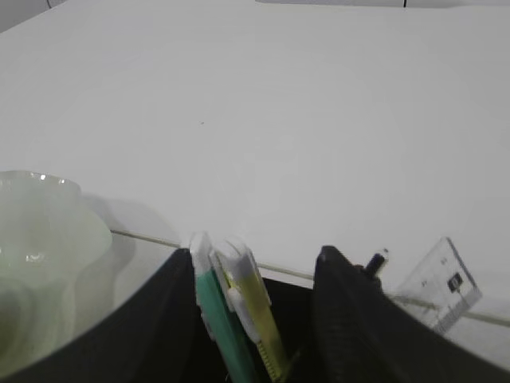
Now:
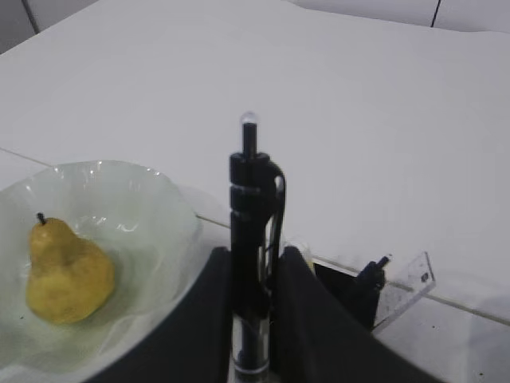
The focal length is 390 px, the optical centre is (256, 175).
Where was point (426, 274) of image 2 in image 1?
[457, 276]
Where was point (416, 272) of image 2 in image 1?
[436, 275]
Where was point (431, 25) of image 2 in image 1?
[404, 5]
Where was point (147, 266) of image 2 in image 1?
[53, 310]
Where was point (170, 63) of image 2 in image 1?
[111, 66]
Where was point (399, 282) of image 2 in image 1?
[408, 295]
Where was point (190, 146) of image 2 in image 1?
[127, 151]
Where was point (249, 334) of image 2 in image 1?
moved
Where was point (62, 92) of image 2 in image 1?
out of view
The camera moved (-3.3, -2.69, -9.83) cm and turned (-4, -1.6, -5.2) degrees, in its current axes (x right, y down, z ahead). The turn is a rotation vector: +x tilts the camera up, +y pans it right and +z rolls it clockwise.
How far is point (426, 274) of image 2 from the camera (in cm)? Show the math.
Match in image 1: (457, 276)
Lens distortion: small
Without the rotation = (457, 276) rotated by (4, 1.6, 5.2) degrees = (459, 267)
Parallax in x = 459 − 426 = 33 px
Pixels from centre = 459 − 256 = 203 px
Depth = (focal length × move right − pixels from centre × move ahead) / parallax = (390 × (-3.3) − 203 × (-9.83)) / 33 = (-1287 − (-1995.49)) / 33 = 708.49 / 33 = 21.5 cm
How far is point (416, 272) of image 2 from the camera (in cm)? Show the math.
Match in image 1: (436, 275)
Lens distortion: small
Without the rotation = (436, 275) rotated by (4, 1.6, 5.2) degrees = (438, 264)
Parallax in x = 438 − 416 = 22 px
Pixels from centre = 438 − 256 = 182 px
Depth = (focal length × move right − pixels from centre × move ahead) / parallax = (390 × (-3.3) − 182 × (-9.83)) / 22 = (-1287 − (-1789.06)) / 22 = 502.06 / 22 = 22.8 cm
